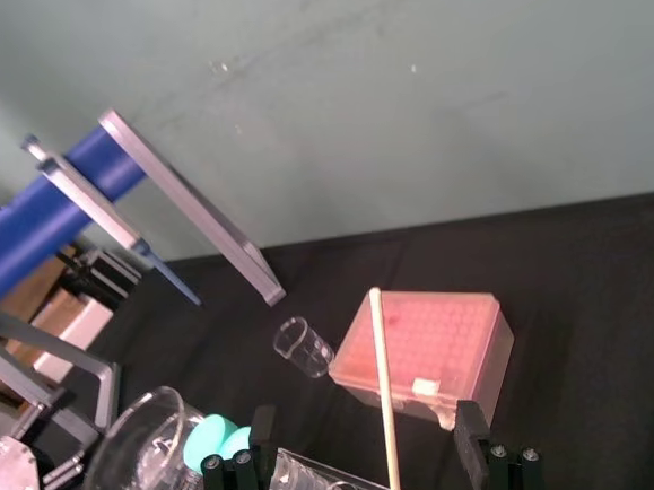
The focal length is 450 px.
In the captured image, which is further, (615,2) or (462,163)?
(462,163)

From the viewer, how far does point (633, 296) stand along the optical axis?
0.30 m

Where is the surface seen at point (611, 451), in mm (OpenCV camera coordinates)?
(168, 122, 250)

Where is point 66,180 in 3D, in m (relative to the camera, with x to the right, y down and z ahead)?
(-0.265, -0.066, 0.460)

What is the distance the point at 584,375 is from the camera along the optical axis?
28.8 centimetres

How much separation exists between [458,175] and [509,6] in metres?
0.29

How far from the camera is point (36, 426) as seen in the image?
441 mm

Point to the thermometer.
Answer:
(384, 411)

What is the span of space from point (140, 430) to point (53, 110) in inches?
42.01

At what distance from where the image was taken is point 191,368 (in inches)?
22.55

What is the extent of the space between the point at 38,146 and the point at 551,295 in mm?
507

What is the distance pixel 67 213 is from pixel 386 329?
1.229 feet

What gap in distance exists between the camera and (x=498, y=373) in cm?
31.1

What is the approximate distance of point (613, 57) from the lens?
21.14 inches

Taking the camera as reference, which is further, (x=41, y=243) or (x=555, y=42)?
(x=555, y=42)

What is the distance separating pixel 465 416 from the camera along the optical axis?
16.2 cm

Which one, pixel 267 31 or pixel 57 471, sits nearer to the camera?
pixel 57 471

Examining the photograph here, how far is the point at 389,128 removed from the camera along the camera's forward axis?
761mm
